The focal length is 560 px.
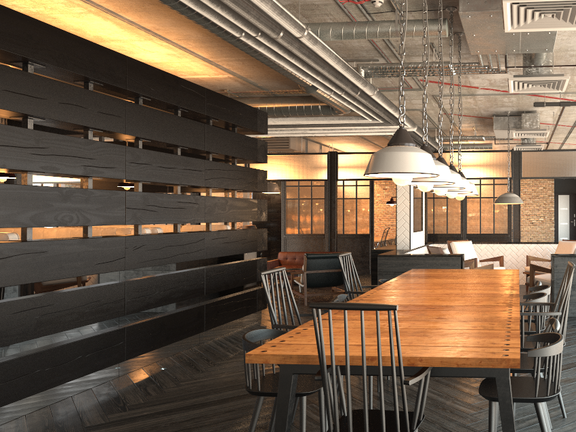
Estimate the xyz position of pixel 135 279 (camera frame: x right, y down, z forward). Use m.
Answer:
(-1.25, 0.56, 5.61)

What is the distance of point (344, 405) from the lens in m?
2.59

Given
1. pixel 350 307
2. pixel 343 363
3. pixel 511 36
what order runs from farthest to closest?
pixel 511 36
pixel 343 363
pixel 350 307

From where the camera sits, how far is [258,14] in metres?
4.08

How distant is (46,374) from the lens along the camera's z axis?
4.74m

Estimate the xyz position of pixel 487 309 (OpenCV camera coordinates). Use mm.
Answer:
(1176, 574, 3265)

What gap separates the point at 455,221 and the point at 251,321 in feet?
21.0

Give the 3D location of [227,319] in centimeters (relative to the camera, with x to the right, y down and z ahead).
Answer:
(-64, 119, 704)

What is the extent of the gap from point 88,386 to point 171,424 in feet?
4.30

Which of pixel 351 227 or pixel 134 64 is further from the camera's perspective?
pixel 351 227

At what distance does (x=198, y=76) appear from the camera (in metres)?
7.69

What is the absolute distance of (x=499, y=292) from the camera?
3.92 m

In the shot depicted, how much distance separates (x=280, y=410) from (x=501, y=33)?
3.33 metres

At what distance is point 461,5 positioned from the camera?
3.96 meters

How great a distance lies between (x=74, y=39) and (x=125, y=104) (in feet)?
2.23

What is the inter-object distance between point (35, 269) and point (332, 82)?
10.1 feet

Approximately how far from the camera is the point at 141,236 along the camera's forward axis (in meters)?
5.67

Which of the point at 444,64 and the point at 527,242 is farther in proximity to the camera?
the point at 527,242

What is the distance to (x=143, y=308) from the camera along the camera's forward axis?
5.70 meters

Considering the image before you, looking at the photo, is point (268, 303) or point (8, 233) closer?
point (268, 303)

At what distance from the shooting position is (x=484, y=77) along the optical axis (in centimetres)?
667

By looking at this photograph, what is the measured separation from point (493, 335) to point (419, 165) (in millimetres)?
886

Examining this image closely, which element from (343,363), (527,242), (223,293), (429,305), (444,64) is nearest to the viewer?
(343,363)
